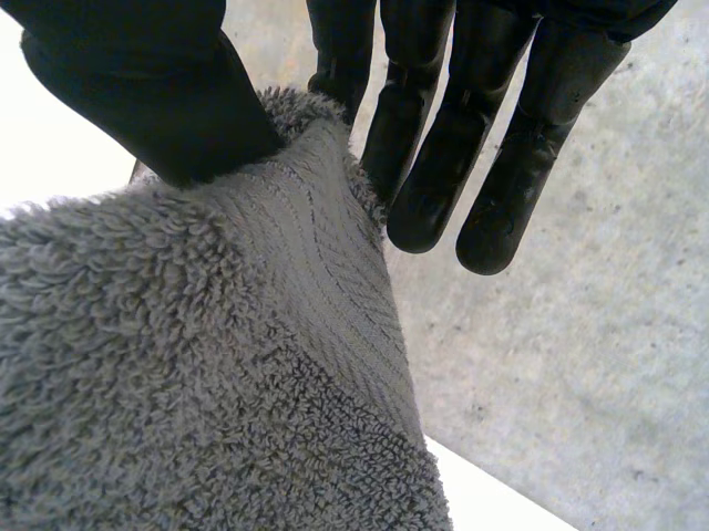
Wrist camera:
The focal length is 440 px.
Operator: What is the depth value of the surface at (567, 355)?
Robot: ~22.7 in.
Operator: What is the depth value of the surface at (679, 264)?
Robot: ~20.7 in.
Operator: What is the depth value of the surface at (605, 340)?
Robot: ~22.0 in.
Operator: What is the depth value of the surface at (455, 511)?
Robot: ~21.1 in.
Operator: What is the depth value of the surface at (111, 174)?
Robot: ~33.0 in.
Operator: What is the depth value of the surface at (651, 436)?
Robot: ~21.3 in.
